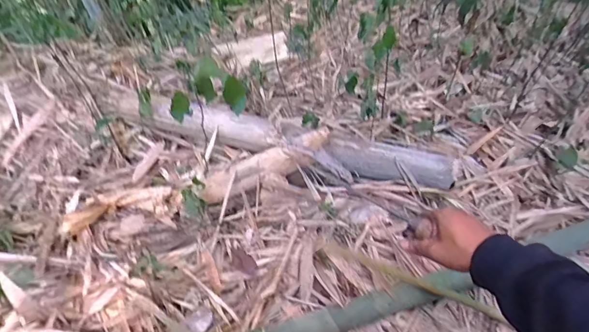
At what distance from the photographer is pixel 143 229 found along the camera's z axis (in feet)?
3.073

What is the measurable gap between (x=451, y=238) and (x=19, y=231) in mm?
944

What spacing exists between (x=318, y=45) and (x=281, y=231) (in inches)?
51.36

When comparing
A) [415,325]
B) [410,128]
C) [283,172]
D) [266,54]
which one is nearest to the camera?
[415,325]

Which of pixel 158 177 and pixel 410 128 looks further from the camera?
pixel 410 128

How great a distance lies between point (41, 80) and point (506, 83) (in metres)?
1.690

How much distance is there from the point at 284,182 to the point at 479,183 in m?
0.541

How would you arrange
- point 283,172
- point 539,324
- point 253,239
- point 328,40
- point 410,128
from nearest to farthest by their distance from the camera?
1. point 539,324
2. point 253,239
3. point 283,172
4. point 410,128
5. point 328,40

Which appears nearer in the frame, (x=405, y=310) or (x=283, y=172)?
(x=405, y=310)

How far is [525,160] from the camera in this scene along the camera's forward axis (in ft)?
3.632

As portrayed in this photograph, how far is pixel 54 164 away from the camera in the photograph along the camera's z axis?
99.7 cm

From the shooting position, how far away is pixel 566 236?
95.6 centimetres

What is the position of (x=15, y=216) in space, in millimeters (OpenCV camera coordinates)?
(-664, 120, 898)

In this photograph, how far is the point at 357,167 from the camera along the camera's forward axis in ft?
3.518

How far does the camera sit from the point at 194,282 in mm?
837

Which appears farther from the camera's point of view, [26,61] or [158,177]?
[26,61]

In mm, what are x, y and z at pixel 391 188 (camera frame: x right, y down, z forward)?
(260, 62, 1014)

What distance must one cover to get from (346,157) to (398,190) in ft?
0.576

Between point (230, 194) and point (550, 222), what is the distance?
831 millimetres

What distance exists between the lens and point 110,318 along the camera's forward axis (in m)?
0.778

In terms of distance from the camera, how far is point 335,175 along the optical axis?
1.032 metres

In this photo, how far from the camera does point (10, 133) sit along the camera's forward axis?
1.127 m

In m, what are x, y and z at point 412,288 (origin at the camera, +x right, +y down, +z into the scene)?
(0.255, 0.266, 0.819)
